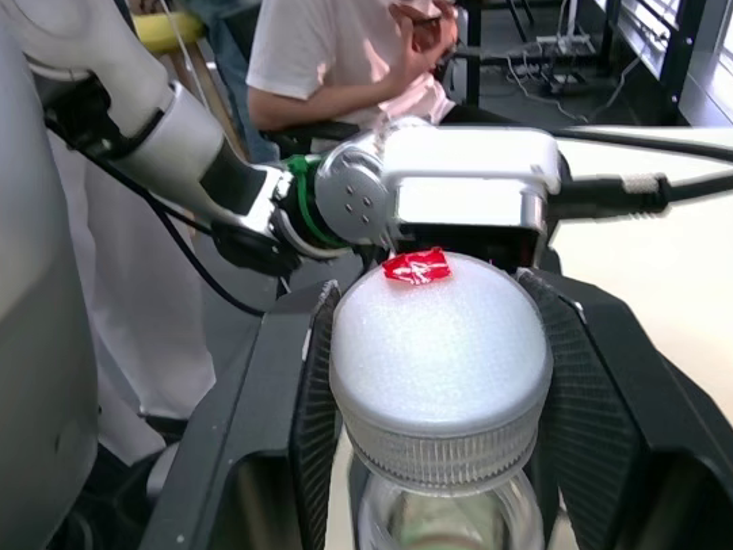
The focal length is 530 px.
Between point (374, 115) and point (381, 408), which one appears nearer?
point (381, 408)

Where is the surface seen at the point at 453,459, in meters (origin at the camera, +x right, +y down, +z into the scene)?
(0.013, 0.027, 0.078)

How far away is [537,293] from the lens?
0.090 m

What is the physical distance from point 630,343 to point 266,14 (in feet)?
3.166

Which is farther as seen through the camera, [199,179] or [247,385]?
[199,179]

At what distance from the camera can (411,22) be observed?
94.8 cm

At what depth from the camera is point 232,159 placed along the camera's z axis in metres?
0.348

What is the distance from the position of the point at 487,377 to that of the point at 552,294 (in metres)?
0.018

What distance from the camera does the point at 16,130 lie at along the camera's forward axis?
239 millimetres

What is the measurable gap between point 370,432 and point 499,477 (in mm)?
22

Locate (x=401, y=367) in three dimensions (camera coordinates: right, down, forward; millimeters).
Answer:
(5, 14, 79)

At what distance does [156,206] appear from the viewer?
1.166 feet

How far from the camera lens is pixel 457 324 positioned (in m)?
0.083

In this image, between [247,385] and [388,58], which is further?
[388,58]

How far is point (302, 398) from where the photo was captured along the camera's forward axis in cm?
6.5

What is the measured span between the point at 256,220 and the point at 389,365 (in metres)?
0.278

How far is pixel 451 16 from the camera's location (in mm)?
989

